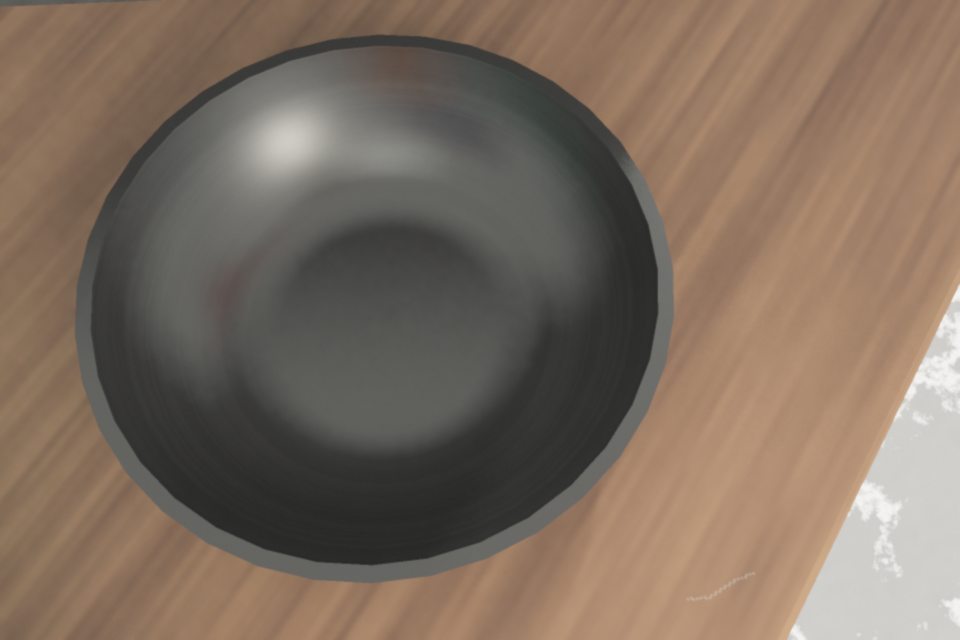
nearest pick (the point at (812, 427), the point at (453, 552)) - the point at (453, 552)
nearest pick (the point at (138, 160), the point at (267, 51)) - the point at (138, 160)
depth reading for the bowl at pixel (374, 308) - 21.3 centimetres
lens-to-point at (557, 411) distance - 19.6 centimetres
